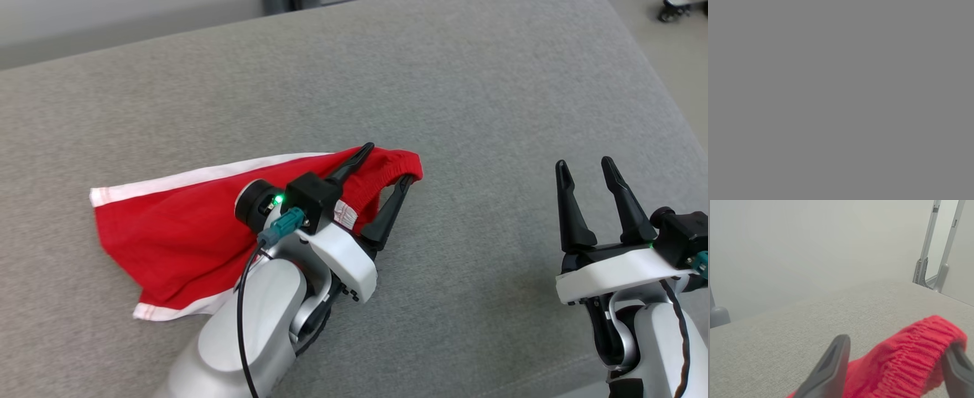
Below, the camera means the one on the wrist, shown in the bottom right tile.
* **depth reading for pixel x=884, y=302 (meters):** 0.43
* **pixel x=725, y=304 vs pixel x=950, y=350 depth delta (meters):** 0.56
* **distant one of pixel x=856, y=231, pixel x=775, y=388:** pixel x=856, y=231
* **camera range to pixel x=822, y=214 (meters):** 0.71
